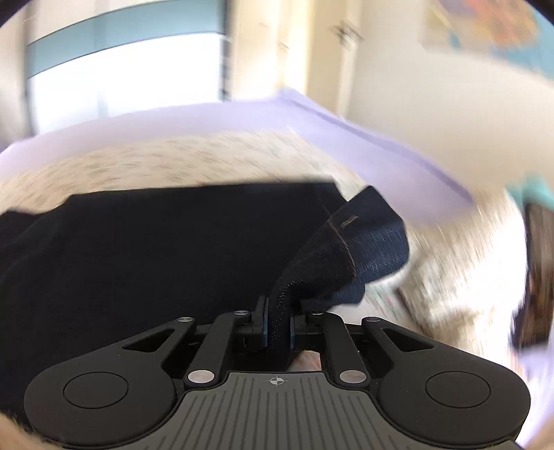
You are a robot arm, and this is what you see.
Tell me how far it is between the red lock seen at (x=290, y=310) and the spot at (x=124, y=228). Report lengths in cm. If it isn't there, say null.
null
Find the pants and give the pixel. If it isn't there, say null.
(x=155, y=249)
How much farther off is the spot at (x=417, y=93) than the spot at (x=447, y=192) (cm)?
74.3
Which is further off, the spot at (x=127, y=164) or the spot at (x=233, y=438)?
spot at (x=127, y=164)
